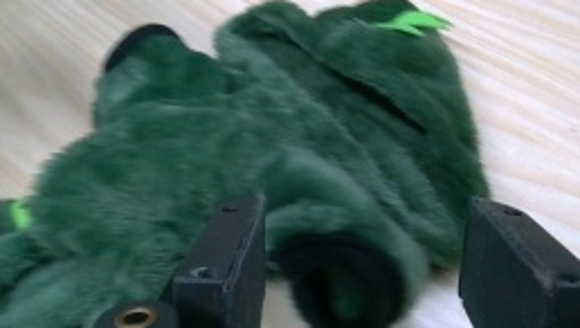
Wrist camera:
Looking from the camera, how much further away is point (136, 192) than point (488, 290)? Approximately 72 mm.
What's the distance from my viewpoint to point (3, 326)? Approximately 157 mm.
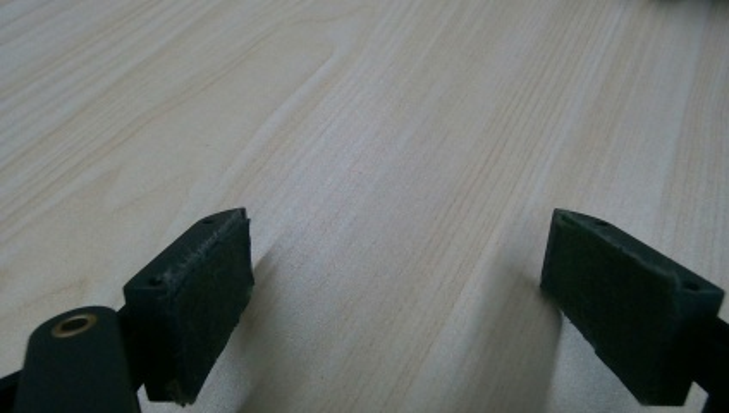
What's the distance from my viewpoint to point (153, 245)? Approximately 108 mm.
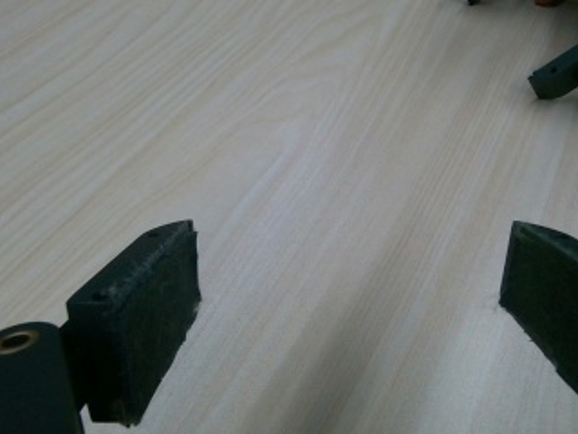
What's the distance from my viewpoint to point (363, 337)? Approximately 151 mm.
